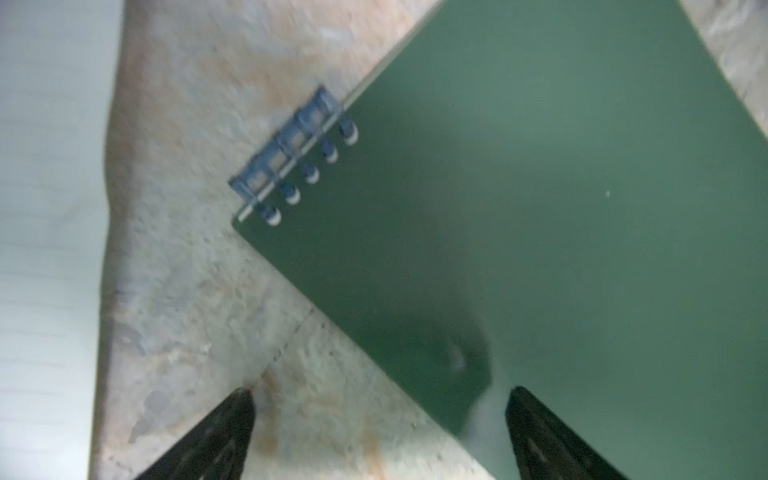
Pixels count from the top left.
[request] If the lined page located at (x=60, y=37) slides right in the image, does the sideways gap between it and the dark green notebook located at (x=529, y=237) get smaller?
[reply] yes
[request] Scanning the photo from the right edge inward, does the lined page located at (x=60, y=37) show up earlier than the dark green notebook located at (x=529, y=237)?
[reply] no
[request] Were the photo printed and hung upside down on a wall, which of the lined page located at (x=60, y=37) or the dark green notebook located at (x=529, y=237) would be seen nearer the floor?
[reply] the lined page
